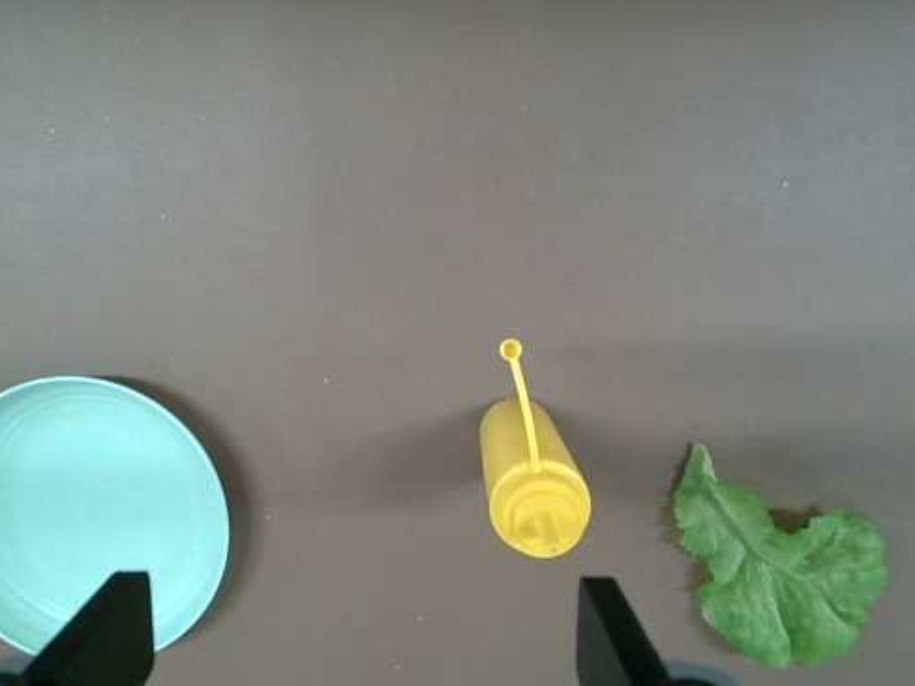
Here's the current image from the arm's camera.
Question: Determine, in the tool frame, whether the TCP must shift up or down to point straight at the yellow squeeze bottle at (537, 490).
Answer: down

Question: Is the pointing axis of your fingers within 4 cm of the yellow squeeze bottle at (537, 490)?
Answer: no

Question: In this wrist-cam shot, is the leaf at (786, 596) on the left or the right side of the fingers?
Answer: right

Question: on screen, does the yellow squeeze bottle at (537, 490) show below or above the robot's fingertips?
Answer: above

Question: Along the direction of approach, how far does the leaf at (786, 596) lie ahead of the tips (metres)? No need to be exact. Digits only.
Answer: 0.29

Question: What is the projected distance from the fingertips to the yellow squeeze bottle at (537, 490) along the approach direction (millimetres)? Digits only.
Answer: 163

